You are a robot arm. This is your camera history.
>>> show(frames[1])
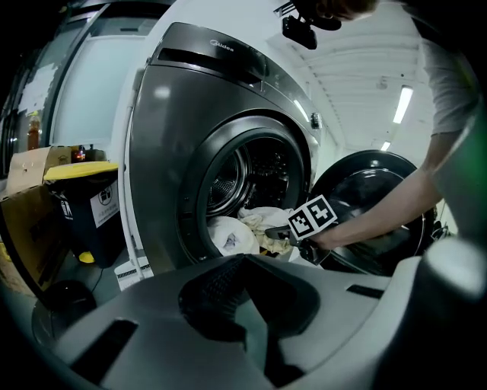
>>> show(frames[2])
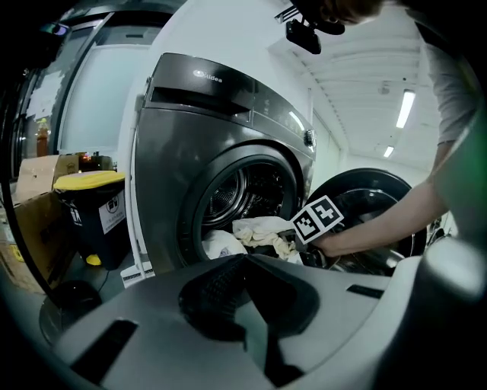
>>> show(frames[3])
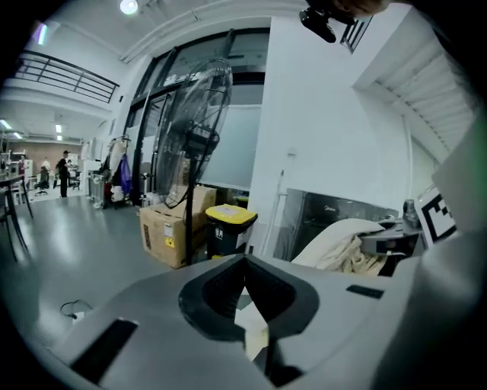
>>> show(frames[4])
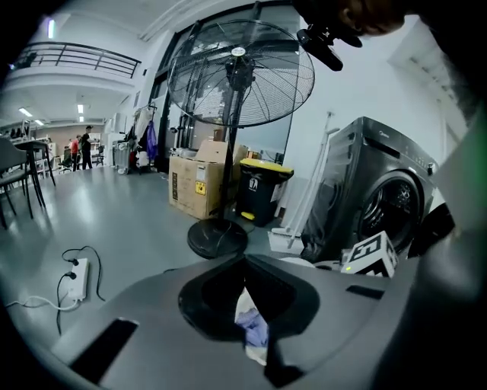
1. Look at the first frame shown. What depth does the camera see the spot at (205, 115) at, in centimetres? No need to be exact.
It's roughly 14 centimetres from the lens.
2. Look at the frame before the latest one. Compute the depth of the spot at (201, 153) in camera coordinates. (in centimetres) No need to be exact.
58 centimetres, roughly.
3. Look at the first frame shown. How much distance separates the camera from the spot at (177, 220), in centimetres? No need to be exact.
Estimated at 18 centimetres.
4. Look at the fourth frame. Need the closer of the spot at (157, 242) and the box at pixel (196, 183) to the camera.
The spot at (157, 242).
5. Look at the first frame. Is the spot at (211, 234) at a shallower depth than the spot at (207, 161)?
No
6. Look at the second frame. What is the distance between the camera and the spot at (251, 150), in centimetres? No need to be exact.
The spot at (251, 150) sits about 25 centimetres away.
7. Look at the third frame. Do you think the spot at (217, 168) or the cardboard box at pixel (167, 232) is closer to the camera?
The cardboard box at pixel (167, 232) is closer to the camera.
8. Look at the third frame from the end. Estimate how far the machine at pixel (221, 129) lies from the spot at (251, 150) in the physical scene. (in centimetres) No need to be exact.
Best guess: 9 centimetres.
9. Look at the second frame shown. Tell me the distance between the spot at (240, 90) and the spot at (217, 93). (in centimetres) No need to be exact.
Roughly 5 centimetres in a straight line.
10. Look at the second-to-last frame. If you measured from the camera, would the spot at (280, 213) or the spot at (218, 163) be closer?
The spot at (280, 213) is closer.
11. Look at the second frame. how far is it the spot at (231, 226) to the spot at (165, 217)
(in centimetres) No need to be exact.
Looks like 63 centimetres.
